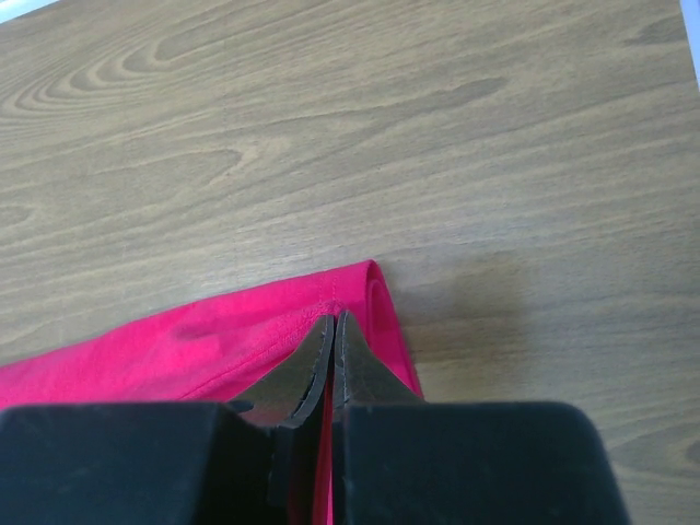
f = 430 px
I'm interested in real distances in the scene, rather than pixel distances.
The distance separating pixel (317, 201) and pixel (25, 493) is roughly 0.19 m.
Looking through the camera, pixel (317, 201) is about 0.21 m away.
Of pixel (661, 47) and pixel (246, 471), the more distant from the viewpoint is pixel (661, 47).
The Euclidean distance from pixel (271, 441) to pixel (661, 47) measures 0.22 m.
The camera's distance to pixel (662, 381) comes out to 0.17 m.
